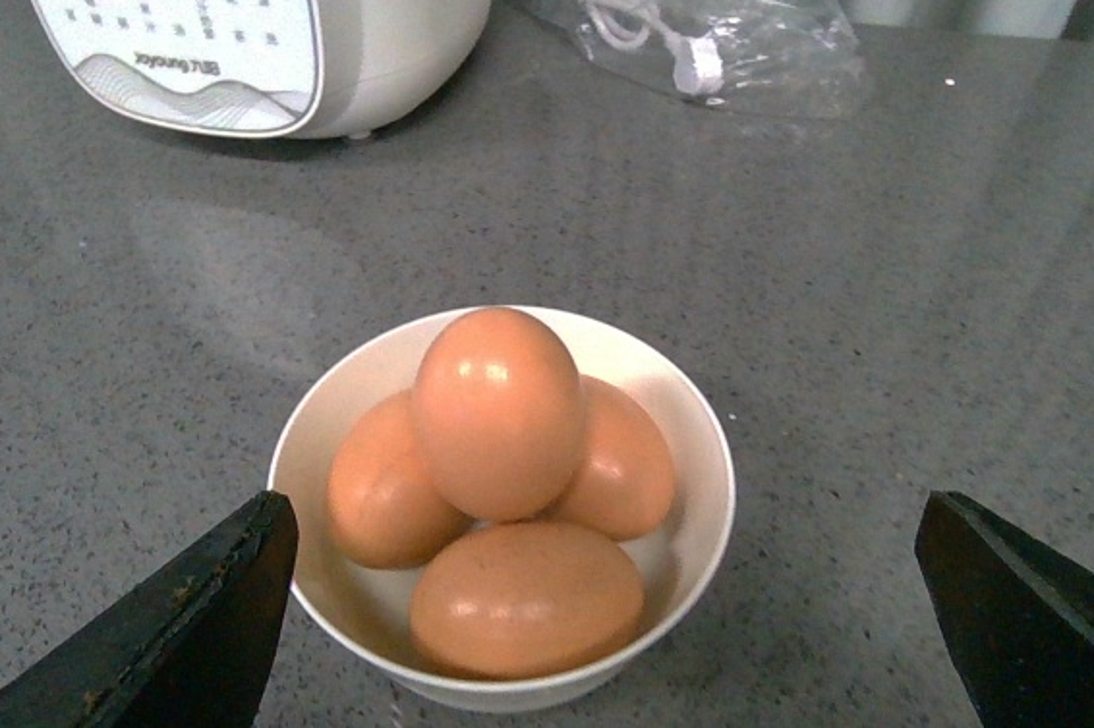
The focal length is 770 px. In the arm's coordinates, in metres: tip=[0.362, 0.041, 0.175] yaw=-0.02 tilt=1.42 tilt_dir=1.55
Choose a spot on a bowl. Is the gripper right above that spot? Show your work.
Bowl: at (692, 447)
Where the gripper would land: below the picture
Gap right in the picture ≈ 0.035 m
Gap up in the picture ≈ 0.082 m
Picture right, in the arm's axes = (cos(yaw), sin(yaw)) = (cos(-0.02), sin(-0.02)) = (1.000, -0.020)
Picture up, in the arm's axes = (-sin(yaw), cos(yaw)) = (0.020, 1.000)
Move = gap right × picture right + gap up × picture up = 0.035 × (1.000, -0.020) + 0.082 × (0.020, 1.000) = (0.037, 0.081) m
New position = tip + move = (0.362, 0.041) + (0.037, 0.081) = (0.399, 0.122) m
Distance to move = √(0.037² + 0.081²) = 0.089 m
Lined up (within 0.02 m)? 0.089 ≥ 0.02, so no
